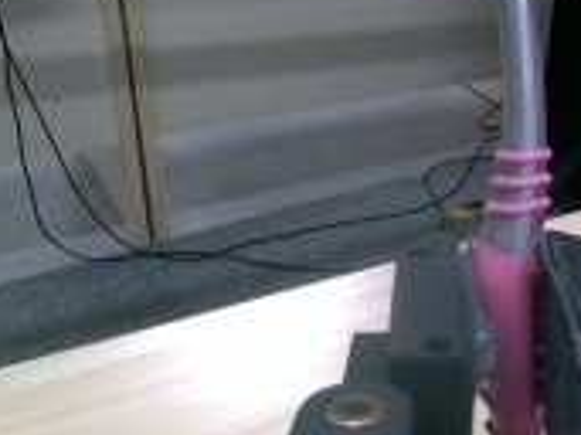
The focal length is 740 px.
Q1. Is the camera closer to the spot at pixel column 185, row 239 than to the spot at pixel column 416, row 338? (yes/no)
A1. no

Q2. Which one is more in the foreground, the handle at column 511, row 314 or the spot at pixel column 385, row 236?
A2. the handle at column 511, row 314

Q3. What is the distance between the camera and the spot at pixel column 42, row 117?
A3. approx. 1.42 m

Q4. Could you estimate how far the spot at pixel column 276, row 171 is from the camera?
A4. approx. 1.87 m

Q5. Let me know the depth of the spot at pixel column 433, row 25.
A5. approx. 1.70 m

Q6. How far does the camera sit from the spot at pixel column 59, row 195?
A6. approx. 1.61 m

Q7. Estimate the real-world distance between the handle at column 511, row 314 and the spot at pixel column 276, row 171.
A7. approx. 1.79 m

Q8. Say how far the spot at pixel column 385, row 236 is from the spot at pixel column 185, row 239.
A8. approx. 0.44 m

